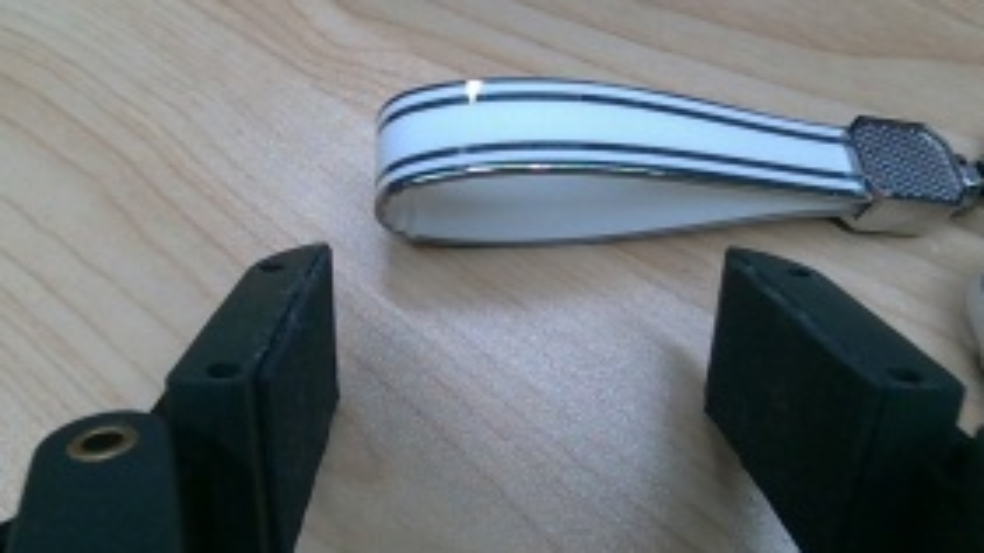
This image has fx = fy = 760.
### I'm curious how wide the white strap at (520, 159) is.
0.9 inches

### how long is the thing, the white strap at (520, 159)
2.8 inches

### Find the depth of the white strap at (520, 159).
4.1 inches

